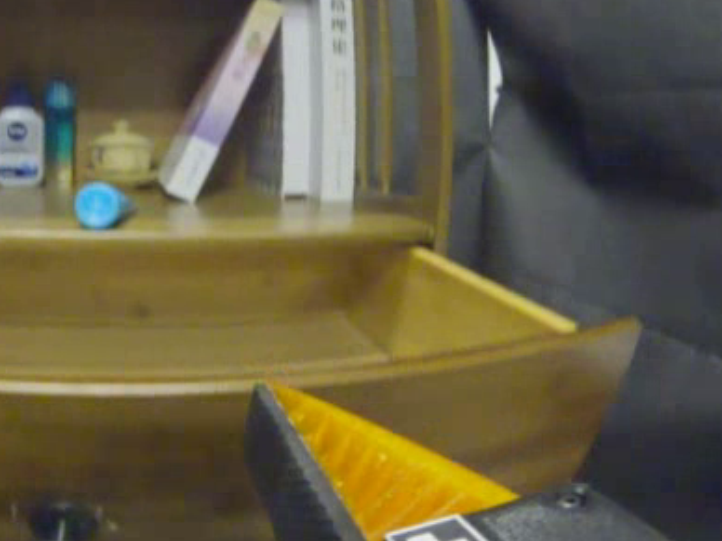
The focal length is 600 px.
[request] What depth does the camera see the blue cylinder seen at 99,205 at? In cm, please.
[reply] Approx. 39.5 cm.
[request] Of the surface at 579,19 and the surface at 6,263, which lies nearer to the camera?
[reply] The surface at 6,263.
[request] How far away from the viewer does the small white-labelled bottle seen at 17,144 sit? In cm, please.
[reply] Approx. 58.6 cm.
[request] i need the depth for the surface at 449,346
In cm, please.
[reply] Approx. 40.8 cm.
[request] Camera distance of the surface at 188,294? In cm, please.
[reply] Approx. 51.0 cm.
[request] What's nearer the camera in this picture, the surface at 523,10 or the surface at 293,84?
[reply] The surface at 293,84.
